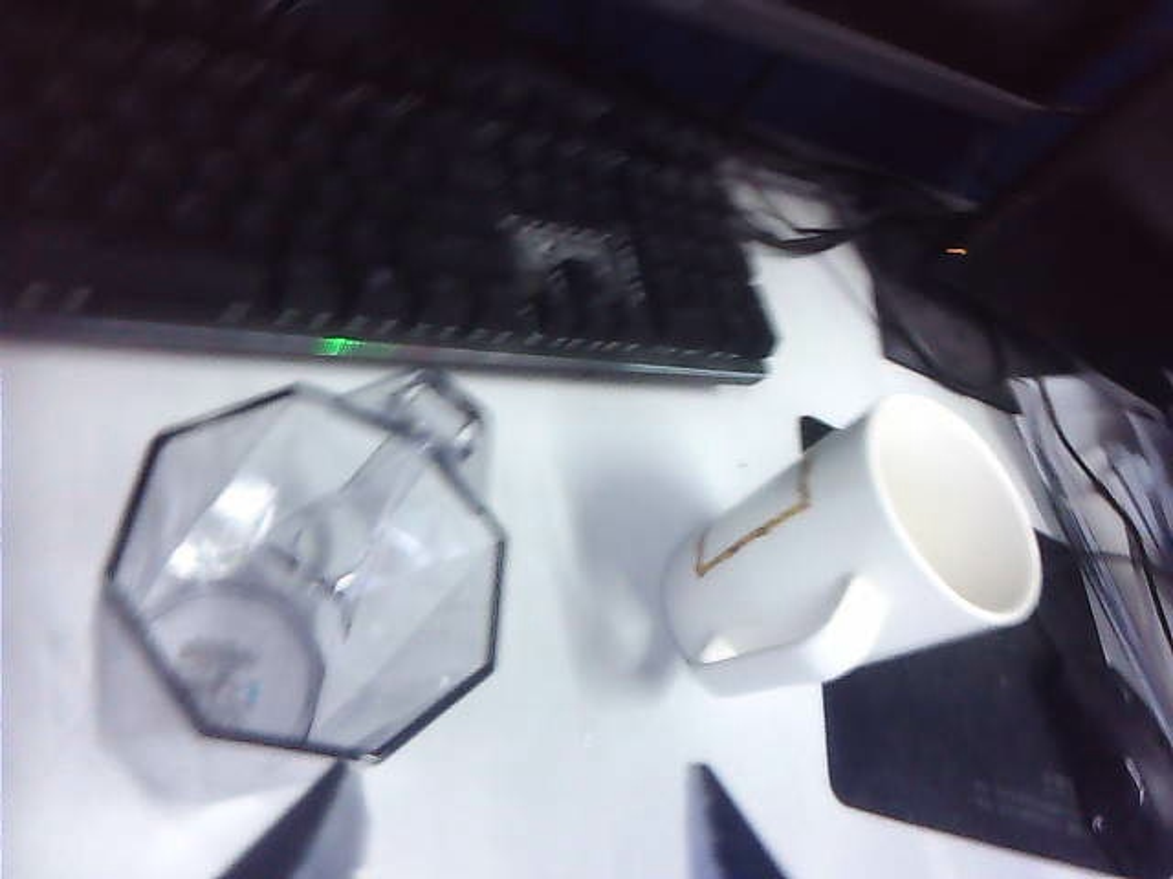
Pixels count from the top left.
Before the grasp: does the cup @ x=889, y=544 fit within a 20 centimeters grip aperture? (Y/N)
Y.
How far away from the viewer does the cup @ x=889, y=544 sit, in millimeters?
257 millimeters.
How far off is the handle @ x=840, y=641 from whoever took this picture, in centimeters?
25.2 centimeters.
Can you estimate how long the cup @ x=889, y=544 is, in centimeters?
14.0 centimeters.
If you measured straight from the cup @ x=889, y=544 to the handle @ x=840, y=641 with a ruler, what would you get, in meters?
0.034 meters.
